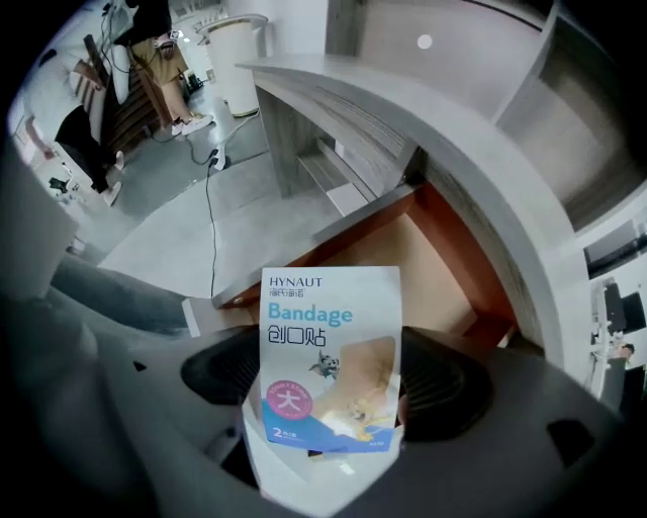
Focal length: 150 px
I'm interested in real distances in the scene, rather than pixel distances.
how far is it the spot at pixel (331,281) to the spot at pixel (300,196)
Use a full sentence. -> The Euclidean distance from the spot at pixel (331,281) to the spot at pixel (300,196) measures 37.2 inches.
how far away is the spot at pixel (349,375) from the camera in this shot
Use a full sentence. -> The camera is separated from the spot at pixel (349,375) by 2.9 inches.
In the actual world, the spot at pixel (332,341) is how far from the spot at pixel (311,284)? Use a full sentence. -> The distance from the spot at pixel (332,341) to the spot at pixel (311,284) is 1.3 inches.
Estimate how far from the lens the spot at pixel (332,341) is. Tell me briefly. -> The spot at pixel (332,341) sits 3.0 inches from the camera.
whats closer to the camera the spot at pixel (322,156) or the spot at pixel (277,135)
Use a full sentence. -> Looking at the spot at pixel (322,156) and the spot at pixel (277,135), what sits nearer the lens is the spot at pixel (277,135).
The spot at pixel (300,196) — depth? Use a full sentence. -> The spot at pixel (300,196) lies at roughly 36.6 inches from the camera.
